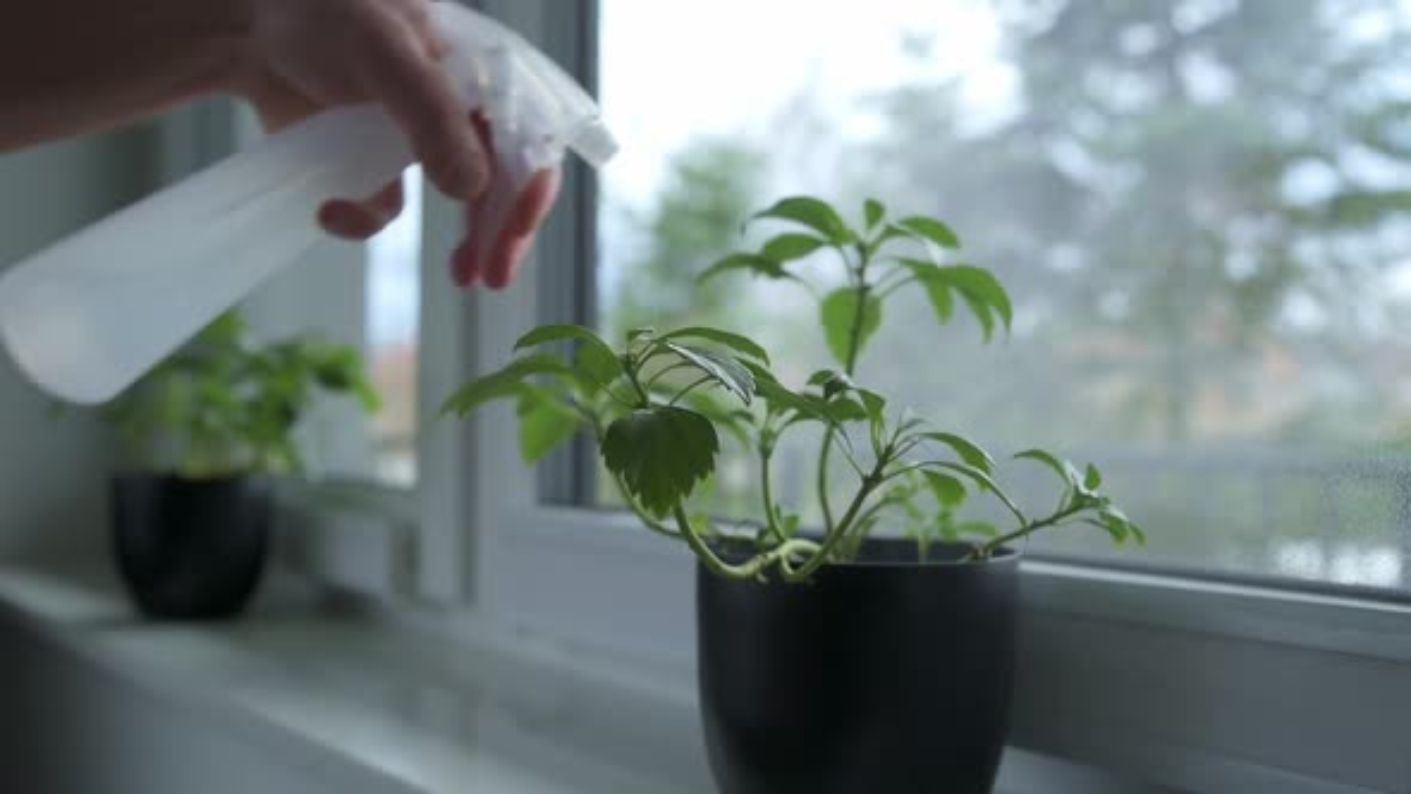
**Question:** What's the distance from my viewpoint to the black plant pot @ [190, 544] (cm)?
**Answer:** around 121.7 cm

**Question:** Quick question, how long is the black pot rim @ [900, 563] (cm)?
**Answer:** around 12.7 cm

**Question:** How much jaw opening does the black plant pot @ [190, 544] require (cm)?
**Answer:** around 10.1 cm

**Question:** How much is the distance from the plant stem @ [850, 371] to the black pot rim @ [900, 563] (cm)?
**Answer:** around 8.8 cm

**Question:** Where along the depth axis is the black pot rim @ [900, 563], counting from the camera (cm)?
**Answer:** around 76.0 cm

